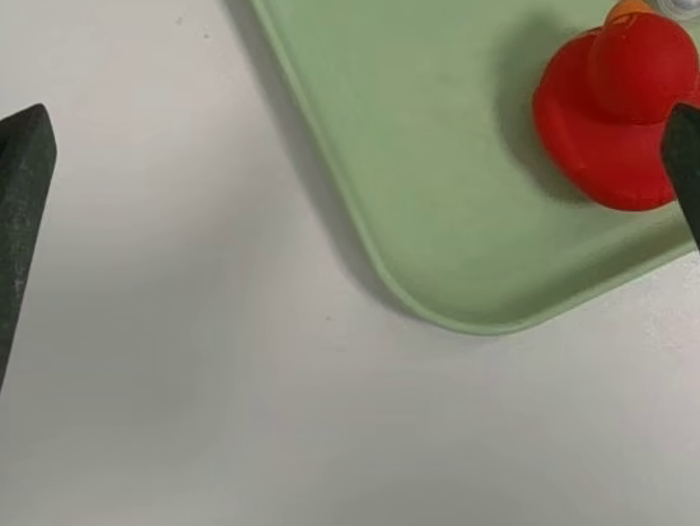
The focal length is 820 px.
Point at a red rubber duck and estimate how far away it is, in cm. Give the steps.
Pixel: (626, 70)
Endpoints: (584, 193), (657, 14)
Apparent size = √((657 - 584)² + (193 - 14)²) = 193 px
True size ≈ 4.9 cm
Distance = focal length × true size / apparent size = 820 × 4.9 / 193 = 20.8 cm
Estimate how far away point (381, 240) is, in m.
0.236
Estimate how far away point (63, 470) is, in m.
0.232
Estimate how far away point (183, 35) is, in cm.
24.3
